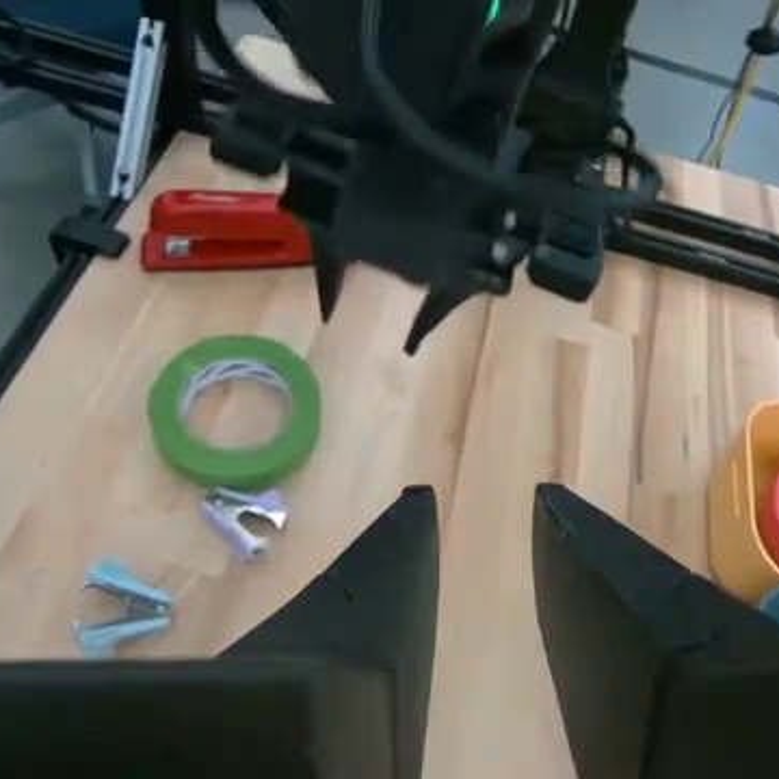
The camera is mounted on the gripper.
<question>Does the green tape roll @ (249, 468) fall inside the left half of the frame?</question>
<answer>yes</answer>
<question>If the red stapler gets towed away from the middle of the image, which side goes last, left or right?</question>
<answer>right</answer>
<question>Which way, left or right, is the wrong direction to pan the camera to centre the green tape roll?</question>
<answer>right</answer>
